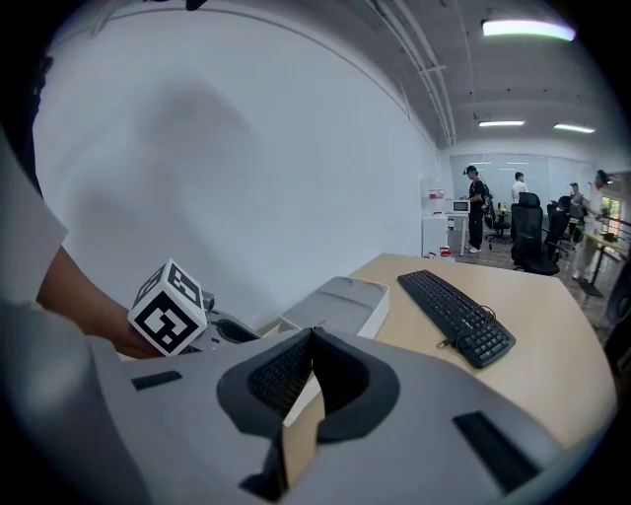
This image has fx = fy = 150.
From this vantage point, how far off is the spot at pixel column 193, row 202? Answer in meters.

That's 0.291m.

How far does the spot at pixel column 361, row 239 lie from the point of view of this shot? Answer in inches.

The depth is 29.3in.

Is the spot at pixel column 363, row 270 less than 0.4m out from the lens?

no

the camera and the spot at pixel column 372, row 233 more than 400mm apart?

yes

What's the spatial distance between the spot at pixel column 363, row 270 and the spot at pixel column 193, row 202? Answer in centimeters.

Roughly 71.3cm in a straight line.

